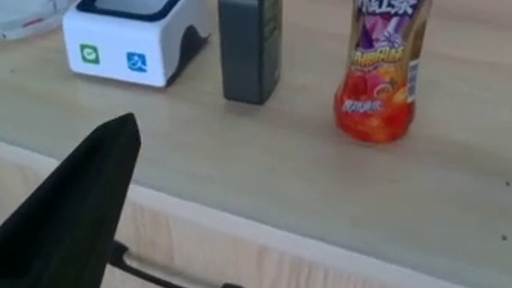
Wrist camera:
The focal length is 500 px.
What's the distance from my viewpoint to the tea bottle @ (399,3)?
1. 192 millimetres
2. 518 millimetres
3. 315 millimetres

3.

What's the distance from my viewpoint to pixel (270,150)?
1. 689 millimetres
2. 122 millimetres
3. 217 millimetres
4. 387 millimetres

4.

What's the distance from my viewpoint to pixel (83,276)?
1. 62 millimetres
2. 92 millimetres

2.

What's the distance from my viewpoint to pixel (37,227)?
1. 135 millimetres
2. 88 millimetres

2.

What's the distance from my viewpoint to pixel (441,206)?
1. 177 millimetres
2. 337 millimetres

2.

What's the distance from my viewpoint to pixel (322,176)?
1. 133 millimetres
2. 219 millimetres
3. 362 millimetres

3.

